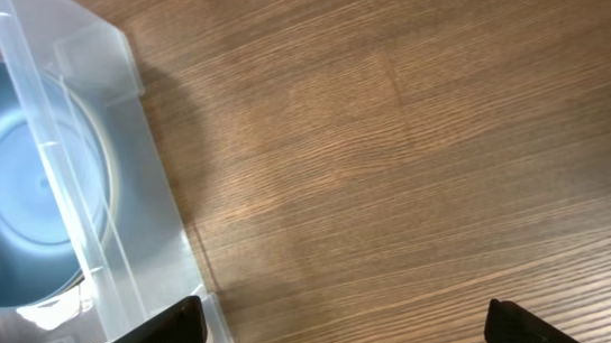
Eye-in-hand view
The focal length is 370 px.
<question>Distance from the jaw tips to the large blue bowl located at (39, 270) along the approach axis, in centimetres?</question>
<answer>19.0cm</answer>
<question>How far must the end effector move forward until its tips are level with the container located at (67, 58), in centimetres?</question>
<answer>20.5cm</answer>
<question>How far is the large blue bowl displaced sideways from the gripper fingers, in centimetres?</question>
<answer>Left: 28.7cm</answer>
<question>Calculate the end-effector-frame translation, excluding approach, that aligns the gripper with the container located at (67, 58). Give it in centimetres.</question>
<answer>Left: 21.3cm, up: 4.3cm</answer>
